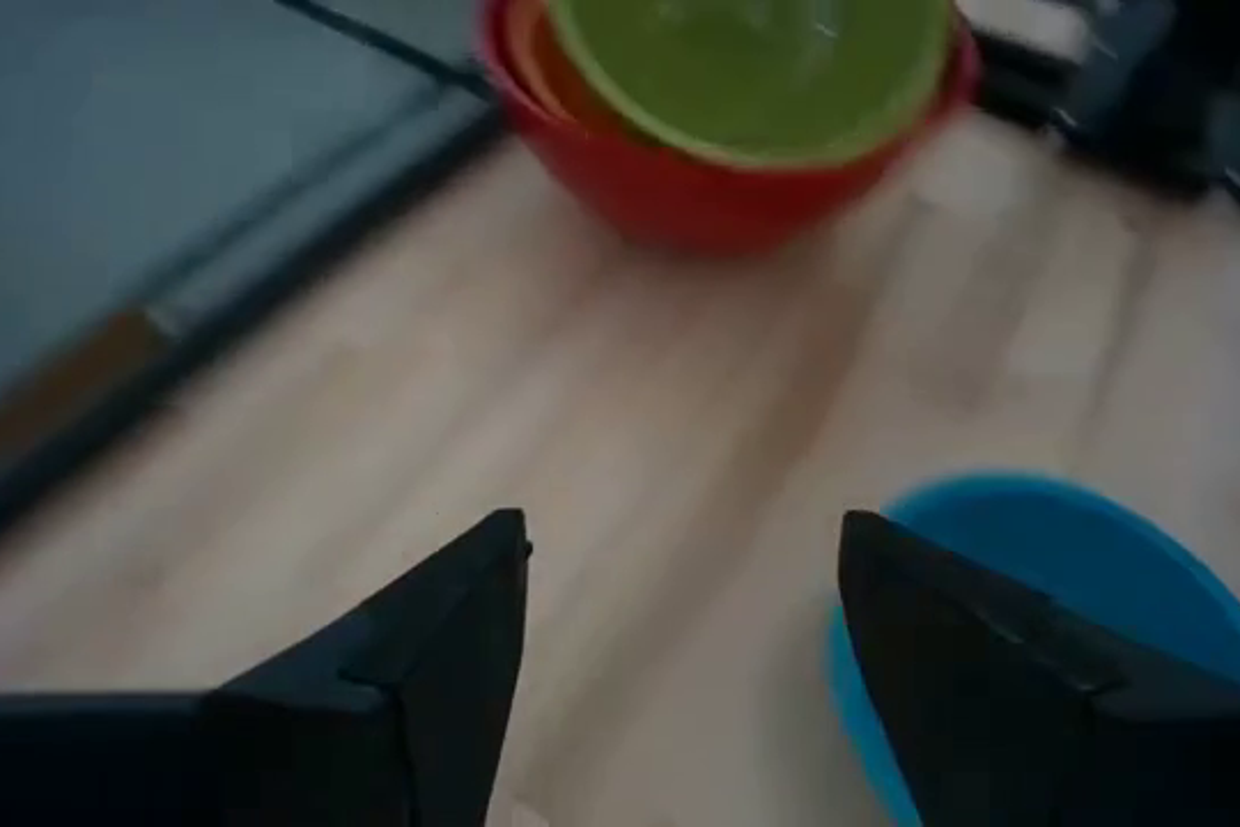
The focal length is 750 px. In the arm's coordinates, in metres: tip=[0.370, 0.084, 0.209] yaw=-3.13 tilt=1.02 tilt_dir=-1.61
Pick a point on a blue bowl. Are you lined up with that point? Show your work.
Blue bowl: pixel (1027, 524)
Spot straight below the gripper: (620, 822)
Offset right in the image: about 0.159 m
Offset up in the image: about 0.097 m
Image right, in the arm's axes = (cos(yaw), sin(yaw)) = (cos(-3.13), sin(-3.13)) = (-1.000, -0.012)
Image up, in the arm's axes = (-sin(yaw), cos(yaw)) = (0.012, -1.000)
Move = offset right * image right + offset up * image up = 0.159 * (-1.000, -0.012) + 0.097 * (0.012, -1.000) = (-0.158, -0.099) m
Goal = tip + move = (0.370, 0.084) + (-0.158, -0.099) = (0.212, -0.015) m
Length of the move = sqrt((-0.158)^2 + (-0.099)^2) = 0.186 m
Lined up (within 0.02 m)? 0.186 >= 0.02, so no
